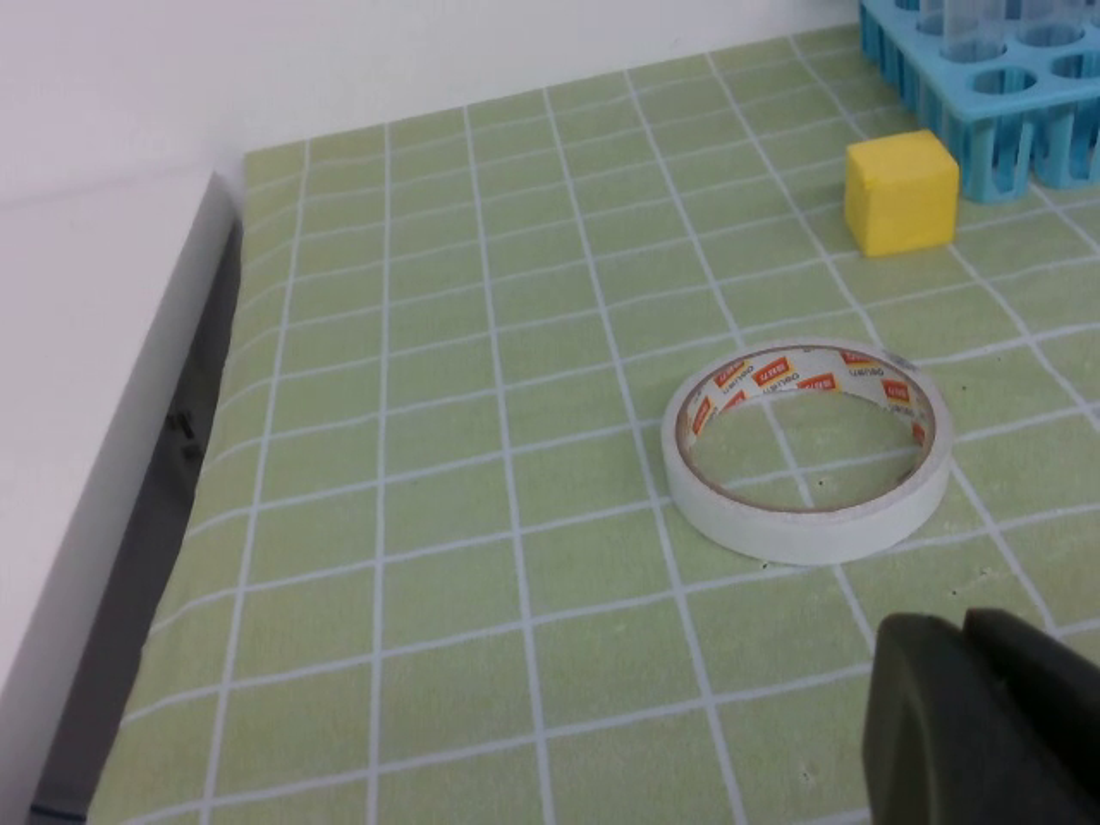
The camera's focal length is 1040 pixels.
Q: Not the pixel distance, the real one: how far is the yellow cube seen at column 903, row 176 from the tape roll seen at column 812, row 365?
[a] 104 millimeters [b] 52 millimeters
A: [a] 104 millimeters
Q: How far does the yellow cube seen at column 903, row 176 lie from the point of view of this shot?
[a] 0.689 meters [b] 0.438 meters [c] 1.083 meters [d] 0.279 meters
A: [b] 0.438 meters
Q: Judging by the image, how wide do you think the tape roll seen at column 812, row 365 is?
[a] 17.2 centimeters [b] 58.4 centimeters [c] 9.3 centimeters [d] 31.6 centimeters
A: [c] 9.3 centimeters
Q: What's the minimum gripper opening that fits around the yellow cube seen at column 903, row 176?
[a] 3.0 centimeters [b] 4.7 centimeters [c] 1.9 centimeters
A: [b] 4.7 centimeters
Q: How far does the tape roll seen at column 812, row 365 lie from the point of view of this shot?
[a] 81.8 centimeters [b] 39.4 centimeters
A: [b] 39.4 centimeters
